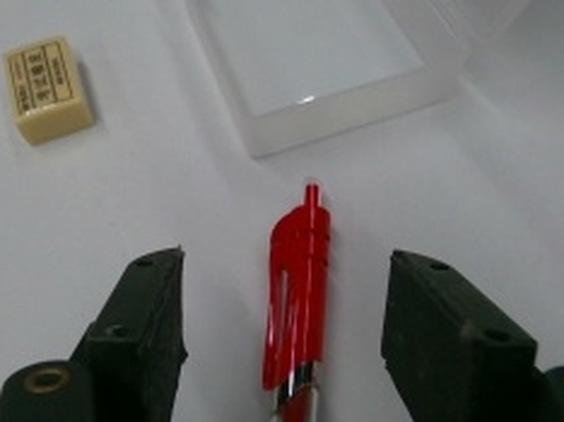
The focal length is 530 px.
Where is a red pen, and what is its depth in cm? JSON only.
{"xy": [297, 324], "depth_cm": 13.1}
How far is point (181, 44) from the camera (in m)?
0.188
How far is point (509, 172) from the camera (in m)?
0.154
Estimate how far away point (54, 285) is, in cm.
15.0
